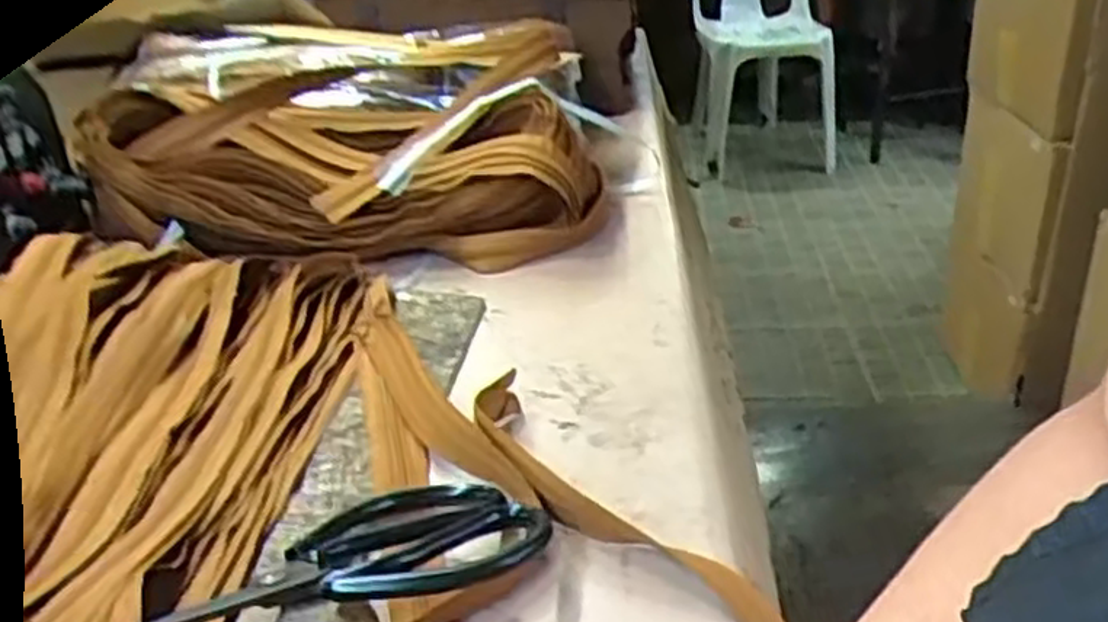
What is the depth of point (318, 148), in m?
0.81
